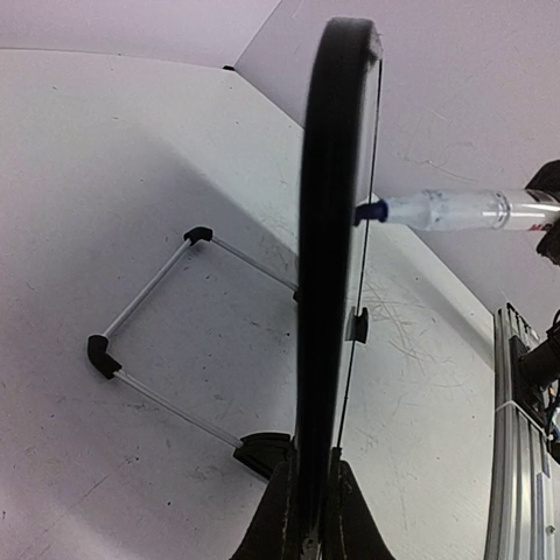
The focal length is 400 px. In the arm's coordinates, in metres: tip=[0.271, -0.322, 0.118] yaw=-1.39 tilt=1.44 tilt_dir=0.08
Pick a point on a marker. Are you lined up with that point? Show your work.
Marker: at (461, 209)
Spot straight below the gripper: (169, 548)
Offset right in the picture ≈ -0.010 m (measured in the arm's xy plane; from this camera angle, the point appears right of the landing spot)
Offset up in the picture ≈ 0.027 m
Picture right, in the arm's axes = (cos(yaw), sin(yaw)) = (cos(-1.39), sin(-1.39)) = (0.180, -0.984)
Picture up, in the arm's axes = (-sin(yaw), cos(yaw)) = (0.984, 0.180)
Move = offset right * picture right + offset up * picture up = -0.010 * (0.180, -0.984) + 0.027 * (0.984, 0.180) = (0.025, 0.015) m
Goal = tip + move = (0.271, -0.322) + (0.025, 0.015) = (0.296, -0.307) m
Length of the move = sqrt(0.025^2 + 0.015^2) = 0.029 m
Lined up (within 0.02 m)? 0.029 >= 0.02, so no
